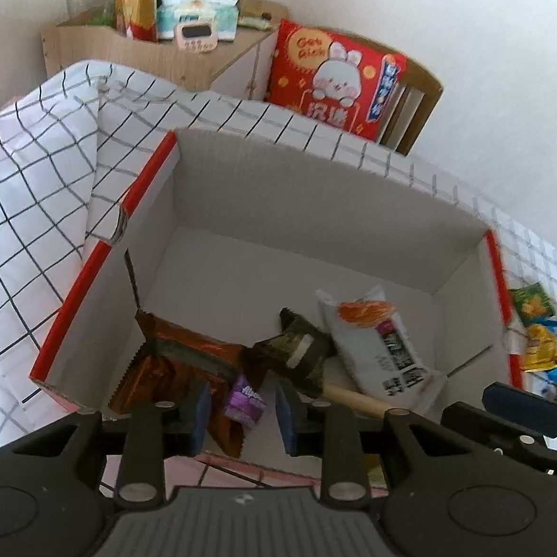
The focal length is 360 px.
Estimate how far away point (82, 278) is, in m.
0.171
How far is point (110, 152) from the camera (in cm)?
37.5
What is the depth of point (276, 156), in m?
0.252
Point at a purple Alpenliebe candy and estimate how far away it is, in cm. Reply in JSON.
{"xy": [245, 406], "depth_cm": 20.3}
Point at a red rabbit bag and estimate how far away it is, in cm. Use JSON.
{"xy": [330, 78], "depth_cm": 76.1}
